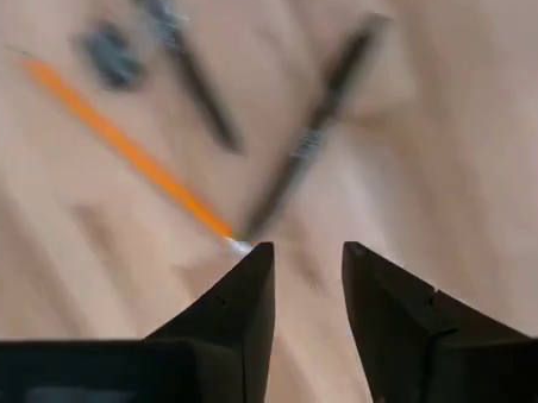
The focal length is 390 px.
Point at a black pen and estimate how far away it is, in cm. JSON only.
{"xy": [343, 77], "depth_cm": 19.8}
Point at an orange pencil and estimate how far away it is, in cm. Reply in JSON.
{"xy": [47, 76], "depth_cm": 22.0}
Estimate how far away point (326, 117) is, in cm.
20.6
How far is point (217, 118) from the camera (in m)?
0.216
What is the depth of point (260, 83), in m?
0.209
